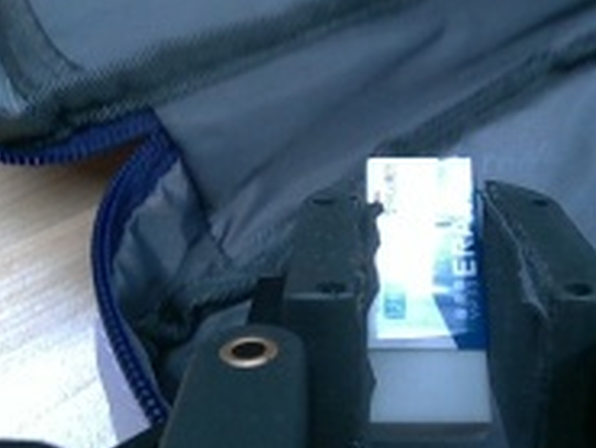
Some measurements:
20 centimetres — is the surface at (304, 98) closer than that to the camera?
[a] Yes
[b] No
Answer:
a
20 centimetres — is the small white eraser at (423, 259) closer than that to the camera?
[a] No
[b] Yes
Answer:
b
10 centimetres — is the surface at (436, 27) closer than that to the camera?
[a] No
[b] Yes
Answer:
a
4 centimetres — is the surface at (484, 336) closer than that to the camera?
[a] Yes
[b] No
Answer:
b
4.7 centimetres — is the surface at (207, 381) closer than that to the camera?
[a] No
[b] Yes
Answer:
a
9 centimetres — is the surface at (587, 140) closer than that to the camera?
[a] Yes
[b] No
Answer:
b
